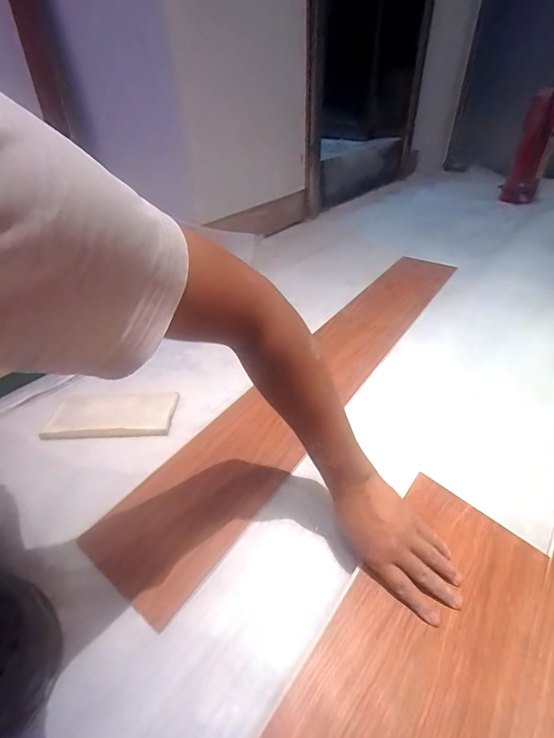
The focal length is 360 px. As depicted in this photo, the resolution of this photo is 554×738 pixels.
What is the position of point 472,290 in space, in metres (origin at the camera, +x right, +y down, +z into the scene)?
(0.507, -0.204, 0.929)

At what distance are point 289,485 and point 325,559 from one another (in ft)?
0.381

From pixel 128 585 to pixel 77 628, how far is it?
0.064 m

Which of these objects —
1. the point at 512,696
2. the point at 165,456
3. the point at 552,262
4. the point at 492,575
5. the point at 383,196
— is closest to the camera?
the point at 512,696

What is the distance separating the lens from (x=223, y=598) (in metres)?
0.447

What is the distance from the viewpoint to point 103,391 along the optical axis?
72.2cm

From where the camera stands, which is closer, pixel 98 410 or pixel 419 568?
pixel 419 568

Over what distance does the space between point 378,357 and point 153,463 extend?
49.5cm

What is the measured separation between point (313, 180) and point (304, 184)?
49mm

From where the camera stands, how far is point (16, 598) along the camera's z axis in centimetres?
41.6

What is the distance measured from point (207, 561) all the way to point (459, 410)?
0.600m

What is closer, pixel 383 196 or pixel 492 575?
pixel 492 575

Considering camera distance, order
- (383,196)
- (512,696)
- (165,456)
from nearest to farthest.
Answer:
(512,696), (165,456), (383,196)

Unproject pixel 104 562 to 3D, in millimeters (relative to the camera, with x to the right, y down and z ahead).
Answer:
(-233, 262, 484)

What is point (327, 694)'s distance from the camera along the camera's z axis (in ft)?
1.159

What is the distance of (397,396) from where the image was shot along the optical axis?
2.859 ft

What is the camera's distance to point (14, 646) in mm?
370

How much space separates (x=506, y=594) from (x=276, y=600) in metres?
0.273

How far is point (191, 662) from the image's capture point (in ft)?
1.300

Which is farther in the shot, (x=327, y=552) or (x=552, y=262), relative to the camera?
(x=552, y=262)

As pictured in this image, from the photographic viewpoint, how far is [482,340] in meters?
0.792

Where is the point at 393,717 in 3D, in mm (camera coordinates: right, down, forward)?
(112, 335, 344)

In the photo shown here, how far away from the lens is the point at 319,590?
448mm
